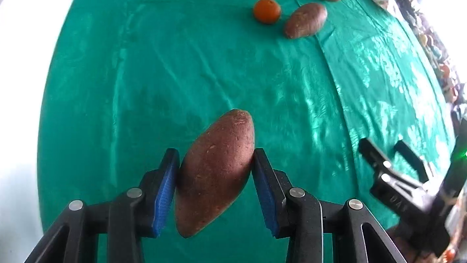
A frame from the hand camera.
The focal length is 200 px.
<question>The sweet potato at x=214, y=174 — depth? Tell me briefly.</question>
<answer>Roughly 3.8 in from the viewpoint.</answer>
<question>Verify: width of the sweet potato at x=214, y=174 > 0.9 in?</question>
<answer>yes</answer>
<question>What's the distance from my viewpoint to the green cloth at x=150, y=67? Tell me briefly.</question>
<answer>7.2 in from the camera.</answer>
<question>In three-dimensional space, how far apart are the green cloth at x=150, y=67 and the sweet potato at x=214, y=174? Tell me briefly.</question>
<answer>5.0 in or so.</answer>
